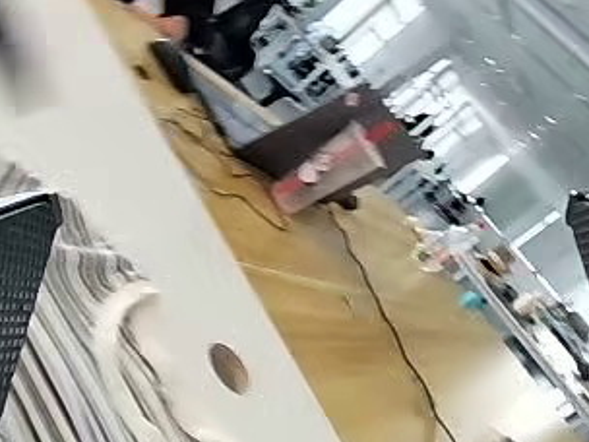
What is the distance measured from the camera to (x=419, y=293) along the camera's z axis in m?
1.204

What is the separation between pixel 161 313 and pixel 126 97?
324 mm

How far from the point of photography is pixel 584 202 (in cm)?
9.2

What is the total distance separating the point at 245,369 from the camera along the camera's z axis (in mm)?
492

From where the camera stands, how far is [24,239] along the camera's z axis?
89 millimetres

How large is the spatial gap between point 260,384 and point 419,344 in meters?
0.519

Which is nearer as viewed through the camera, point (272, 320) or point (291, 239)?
point (272, 320)

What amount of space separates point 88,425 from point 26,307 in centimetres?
26.2

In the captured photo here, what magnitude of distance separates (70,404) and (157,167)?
1.086 ft

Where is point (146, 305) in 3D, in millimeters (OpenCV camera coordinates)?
(-108, 61, 445)

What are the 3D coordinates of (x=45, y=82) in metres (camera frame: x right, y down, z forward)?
(-0.231, -0.129, 0.549)

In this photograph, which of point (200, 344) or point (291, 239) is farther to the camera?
point (291, 239)

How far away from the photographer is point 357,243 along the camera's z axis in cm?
108.6

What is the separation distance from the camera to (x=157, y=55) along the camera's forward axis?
87.5 centimetres

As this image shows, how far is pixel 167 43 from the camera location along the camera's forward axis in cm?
88.4

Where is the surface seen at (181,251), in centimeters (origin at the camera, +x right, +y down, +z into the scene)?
(-10.2, 2.6, 53.9)

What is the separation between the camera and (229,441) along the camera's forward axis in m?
0.416

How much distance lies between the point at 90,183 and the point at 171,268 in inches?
3.83

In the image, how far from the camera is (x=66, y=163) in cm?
48.7

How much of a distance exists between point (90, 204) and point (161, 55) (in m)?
0.466
